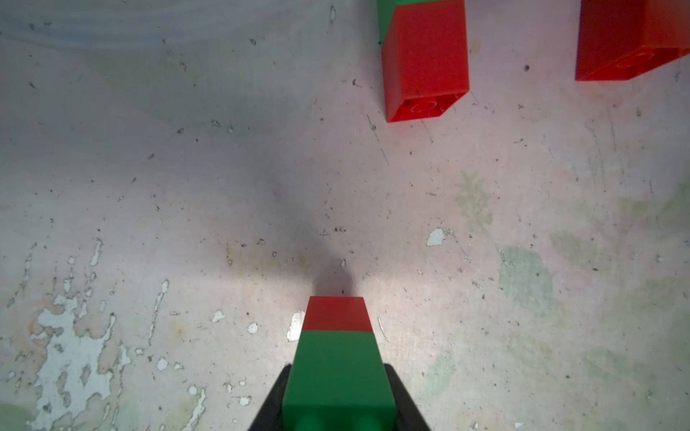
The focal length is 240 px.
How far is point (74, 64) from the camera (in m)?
0.134
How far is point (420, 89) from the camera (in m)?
0.111
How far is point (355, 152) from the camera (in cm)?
14.3
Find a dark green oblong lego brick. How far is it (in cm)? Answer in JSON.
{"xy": [339, 394], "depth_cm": 6.6}
